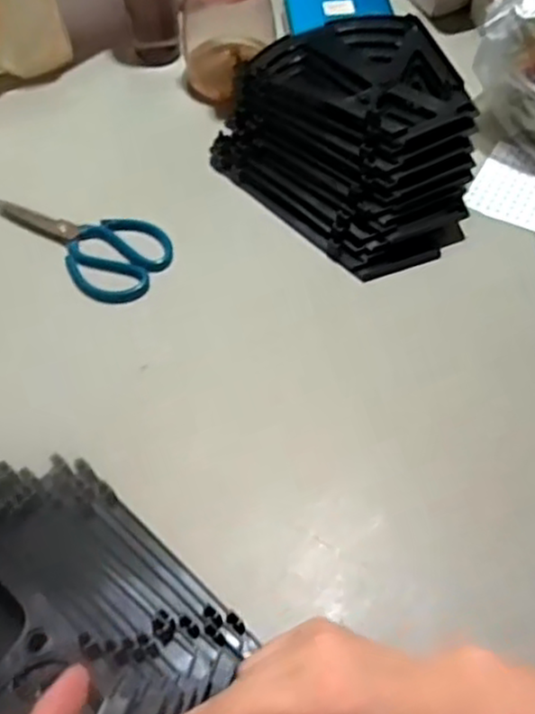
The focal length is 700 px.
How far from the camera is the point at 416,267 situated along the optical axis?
2.554ft

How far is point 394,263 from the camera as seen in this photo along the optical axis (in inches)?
30.27

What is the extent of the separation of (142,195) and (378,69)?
30.8cm

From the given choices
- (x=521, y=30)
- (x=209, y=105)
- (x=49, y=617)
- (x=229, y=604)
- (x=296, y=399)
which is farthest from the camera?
(x=209, y=105)

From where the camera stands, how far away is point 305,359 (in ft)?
2.360

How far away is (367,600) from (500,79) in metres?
0.617

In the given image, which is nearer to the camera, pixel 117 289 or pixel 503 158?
pixel 117 289

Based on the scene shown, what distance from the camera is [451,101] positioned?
797mm

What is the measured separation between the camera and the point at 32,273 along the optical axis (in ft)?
2.516

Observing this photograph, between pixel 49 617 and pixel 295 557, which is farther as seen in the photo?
pixel 295 557

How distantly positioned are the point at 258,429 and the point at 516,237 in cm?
37.6

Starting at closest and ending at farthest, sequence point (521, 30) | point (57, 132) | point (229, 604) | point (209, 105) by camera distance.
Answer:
1. point (229, 604)
2. point (521, 30)
3. point (57, 132)
4. point (209, 105)

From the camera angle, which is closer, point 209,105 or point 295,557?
point 295,557

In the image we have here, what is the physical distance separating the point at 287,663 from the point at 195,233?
0.576m

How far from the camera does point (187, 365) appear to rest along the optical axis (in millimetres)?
702

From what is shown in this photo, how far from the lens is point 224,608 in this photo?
54.4 centimetres

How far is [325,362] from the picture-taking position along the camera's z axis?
2.353 ft

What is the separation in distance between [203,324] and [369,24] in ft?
1.484

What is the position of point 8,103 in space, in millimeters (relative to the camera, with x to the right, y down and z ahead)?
(-327, -317, 908)

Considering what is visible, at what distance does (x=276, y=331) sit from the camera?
2.388ft

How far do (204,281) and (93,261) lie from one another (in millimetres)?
127

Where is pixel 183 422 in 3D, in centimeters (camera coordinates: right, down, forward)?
(-8.1, 6.5, 67.2)

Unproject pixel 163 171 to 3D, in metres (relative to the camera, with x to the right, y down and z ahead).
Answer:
(-0.123, -0.216, 0.844)
